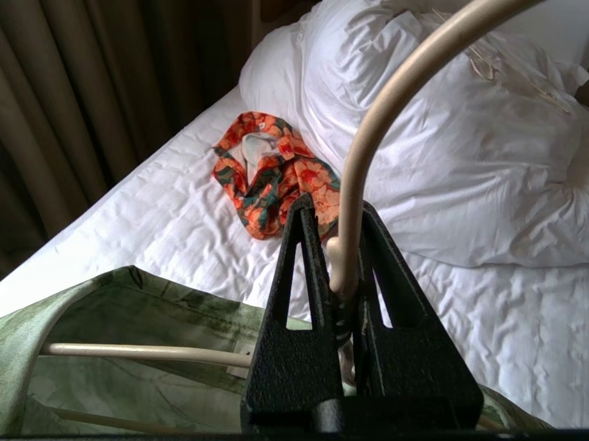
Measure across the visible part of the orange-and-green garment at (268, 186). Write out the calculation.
Physical size ≈ 22.9 cm
Opposite edges: (235, 208), (316, 157)
Size in the image = √((316 − 235)² + (208 − 157)²) = 96 px
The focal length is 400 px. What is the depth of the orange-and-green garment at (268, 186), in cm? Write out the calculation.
Distance from the camera = focal length × physical size ÷ size in the image = 400 × 22.9 ÷ 96 = 95.4 cm
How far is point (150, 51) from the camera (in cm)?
173.1
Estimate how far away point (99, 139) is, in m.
1.582
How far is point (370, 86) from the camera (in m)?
0.821
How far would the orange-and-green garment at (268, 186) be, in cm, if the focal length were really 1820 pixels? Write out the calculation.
Distance from the camera = focal length × physical size ÷ size in the image = 1820 × 22.9 ÷ 96 = 434.1 cm
